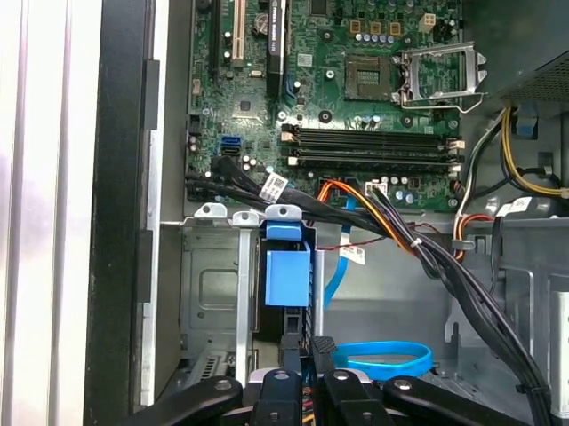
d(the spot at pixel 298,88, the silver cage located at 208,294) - 20 centimetres.
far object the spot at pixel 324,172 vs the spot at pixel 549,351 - The spot at pixel 324,172.
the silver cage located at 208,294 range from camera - 32 centimetres.
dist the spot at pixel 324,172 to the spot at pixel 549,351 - 20 centimetres.
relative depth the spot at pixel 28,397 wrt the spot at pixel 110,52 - 16 centimetres.
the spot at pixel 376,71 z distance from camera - 32 centimetres.
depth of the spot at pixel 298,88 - 31 centimetres.
